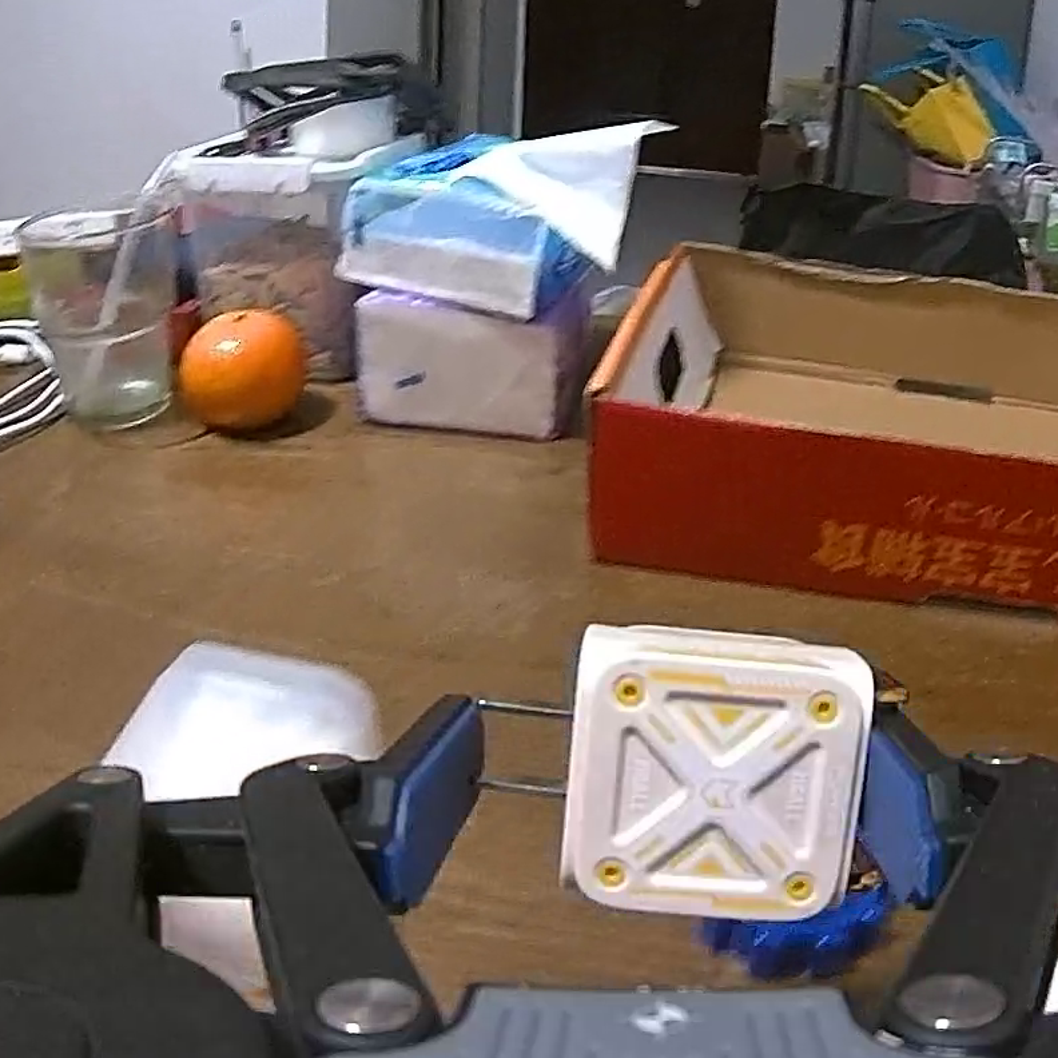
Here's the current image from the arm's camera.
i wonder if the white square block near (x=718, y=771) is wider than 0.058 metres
No.
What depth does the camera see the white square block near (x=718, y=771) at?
It's 12.5 centimetres away.
